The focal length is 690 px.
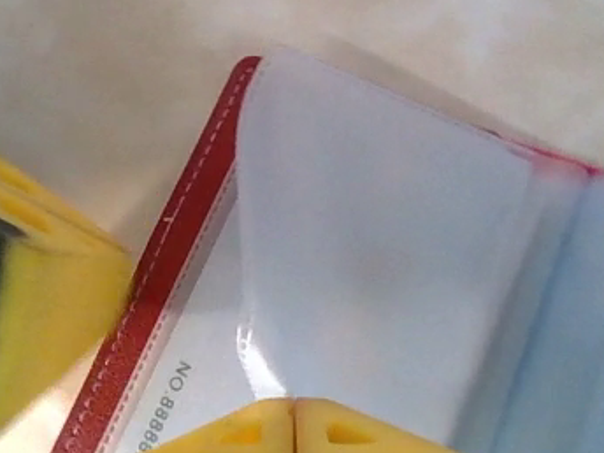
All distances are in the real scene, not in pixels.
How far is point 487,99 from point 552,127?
0.044 feet

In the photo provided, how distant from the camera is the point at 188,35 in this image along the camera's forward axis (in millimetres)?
155

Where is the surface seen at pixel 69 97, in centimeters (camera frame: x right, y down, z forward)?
(-5.5, -3.0, 16.0)

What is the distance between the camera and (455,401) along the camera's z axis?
12.2 cm

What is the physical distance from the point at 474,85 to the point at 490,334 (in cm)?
4.9

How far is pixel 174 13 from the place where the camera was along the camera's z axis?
6.18 inches

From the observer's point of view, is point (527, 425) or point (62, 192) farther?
point (62, 192)

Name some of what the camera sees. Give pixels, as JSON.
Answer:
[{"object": "clear sleeve", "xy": [374, 257]}]

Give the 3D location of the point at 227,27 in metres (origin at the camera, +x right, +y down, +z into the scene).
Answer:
(-0.017, -0.045, 0.153)

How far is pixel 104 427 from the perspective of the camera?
14.2 cm

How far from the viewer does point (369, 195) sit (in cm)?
13.2

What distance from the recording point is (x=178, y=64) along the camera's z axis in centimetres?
15.4

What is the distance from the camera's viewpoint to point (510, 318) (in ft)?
0.401

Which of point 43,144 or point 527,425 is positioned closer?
point 527,425

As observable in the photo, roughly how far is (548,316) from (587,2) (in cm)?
6.3

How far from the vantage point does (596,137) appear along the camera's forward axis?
130 mm

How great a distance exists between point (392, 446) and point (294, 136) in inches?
2.97
